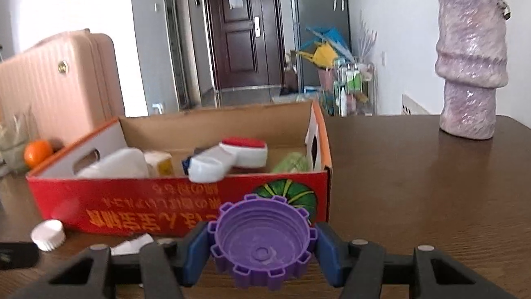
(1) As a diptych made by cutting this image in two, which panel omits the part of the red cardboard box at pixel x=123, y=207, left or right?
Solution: right
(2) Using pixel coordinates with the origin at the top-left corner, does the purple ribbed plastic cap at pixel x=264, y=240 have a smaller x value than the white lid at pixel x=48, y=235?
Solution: no
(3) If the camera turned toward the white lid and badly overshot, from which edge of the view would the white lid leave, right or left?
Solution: right
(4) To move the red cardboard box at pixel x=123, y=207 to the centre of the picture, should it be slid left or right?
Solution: right
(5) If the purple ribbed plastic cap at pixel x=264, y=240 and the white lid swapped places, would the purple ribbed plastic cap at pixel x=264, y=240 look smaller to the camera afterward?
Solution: yes
